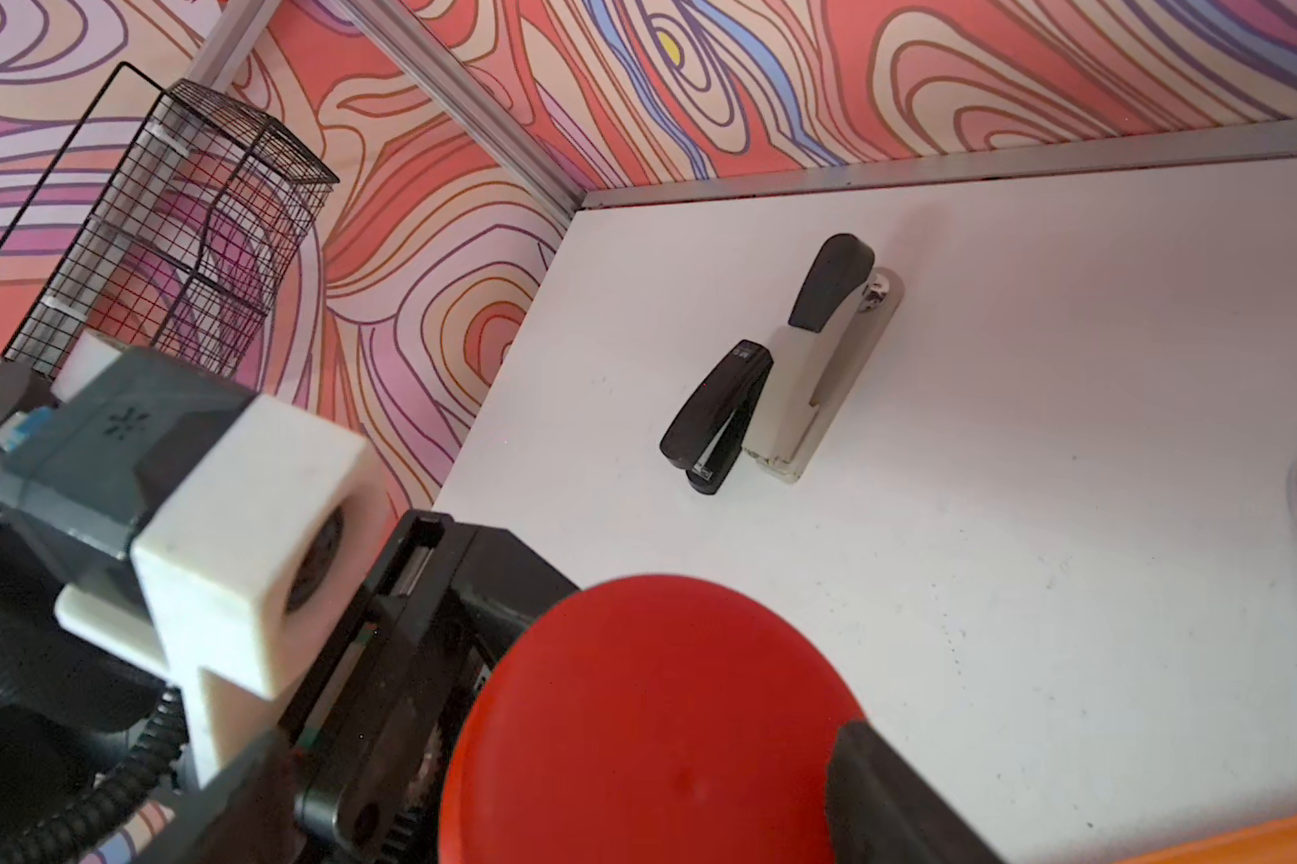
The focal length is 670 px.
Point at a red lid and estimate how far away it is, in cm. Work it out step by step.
Location: (635, 846)
Opposite edges: (447, 779), (824, 779)
Size in pixels = 824 − 447 = 377 px
True size ≈ 5.1 cm
Distance = focal length × true size ÷ size in pixels = 670 × 5.1 ÷ 377 = 9.1 cm
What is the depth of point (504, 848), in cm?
8.3
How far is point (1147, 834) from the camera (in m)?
0.271
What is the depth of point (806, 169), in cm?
59.0
